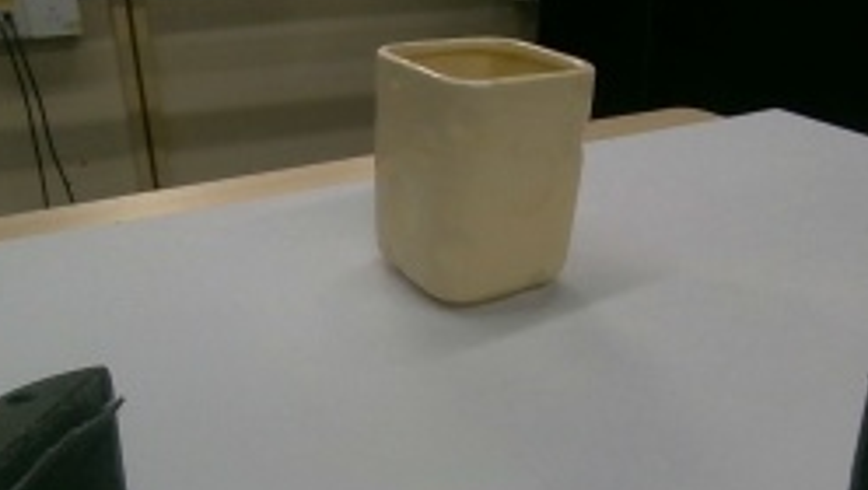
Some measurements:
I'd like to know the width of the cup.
about 96 mm
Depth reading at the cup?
about 309 mm
